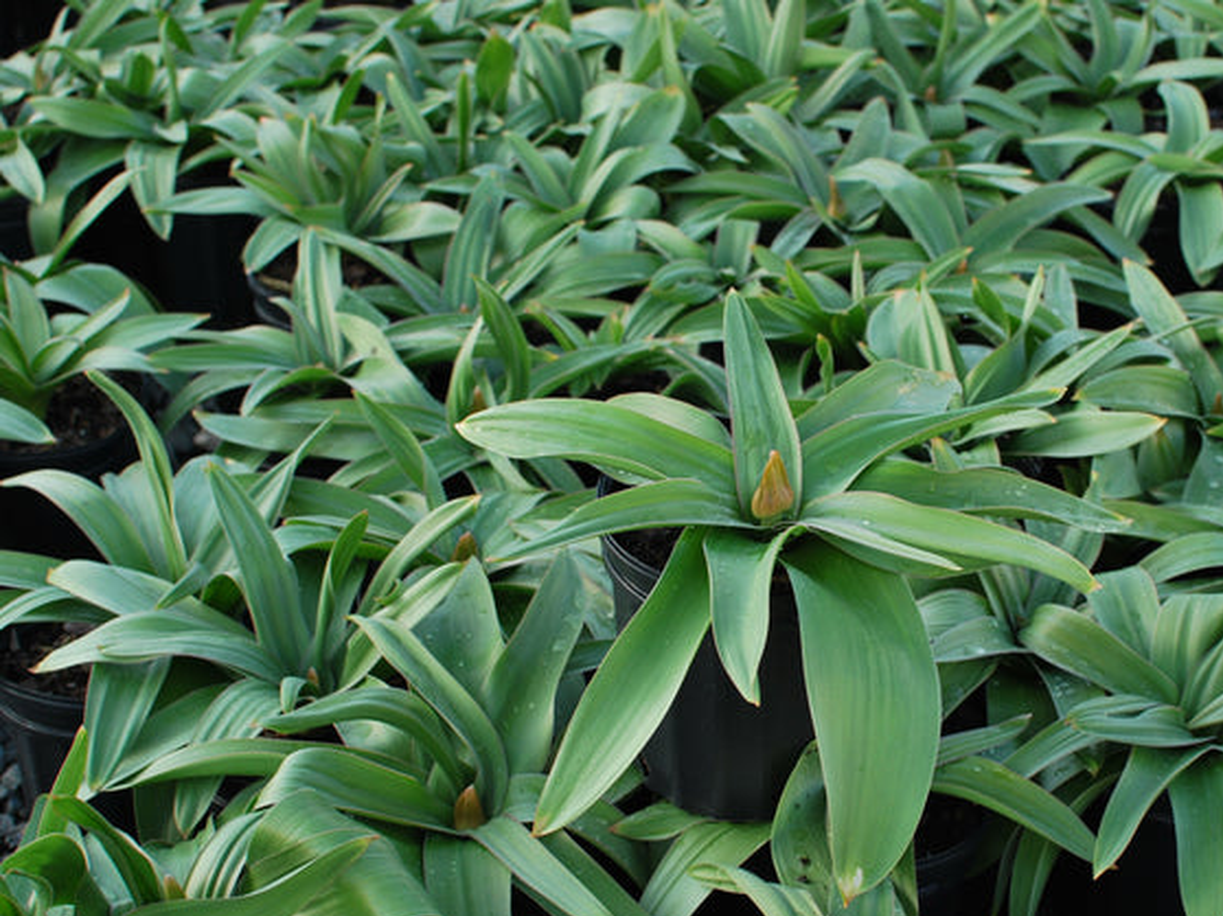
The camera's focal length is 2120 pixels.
Q: What gripper opening do I need for the green leaf at <866, 708> (metres)? Leave out the unit.
A: 0.07
Q: I want to know how far the plastic container at <717, 717> is from the green leaf at <866, 708>. Report lengths in metres. Leave out the unit.
A: 0.13
Q: Measured side to side, is the green plant at <755, 537> larger than 0.5 m? True or false?
A: False.
